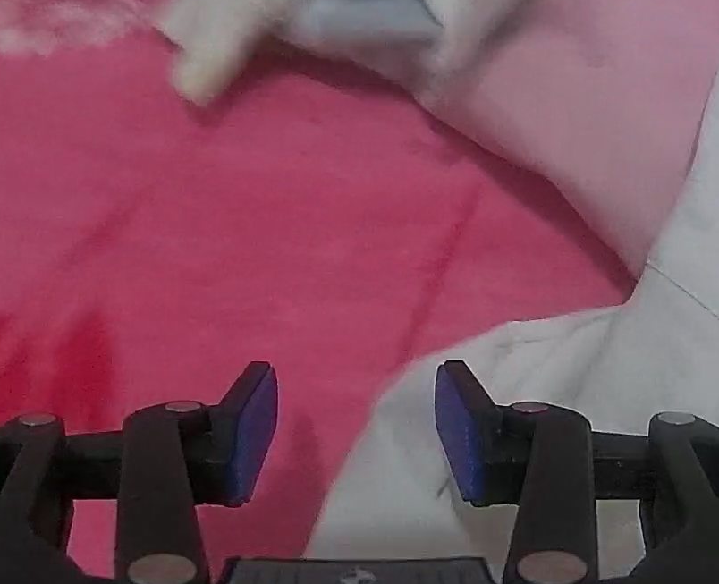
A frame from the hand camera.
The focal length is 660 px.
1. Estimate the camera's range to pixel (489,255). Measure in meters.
About 0.222 m
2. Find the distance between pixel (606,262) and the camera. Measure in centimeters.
About 20.8 cm
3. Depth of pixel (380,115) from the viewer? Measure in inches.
About 10.4 in
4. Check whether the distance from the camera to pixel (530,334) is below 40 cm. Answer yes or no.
Yes
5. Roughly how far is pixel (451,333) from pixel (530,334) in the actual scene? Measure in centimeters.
About 2.7 cm
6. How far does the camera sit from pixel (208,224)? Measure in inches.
About 10.2 in
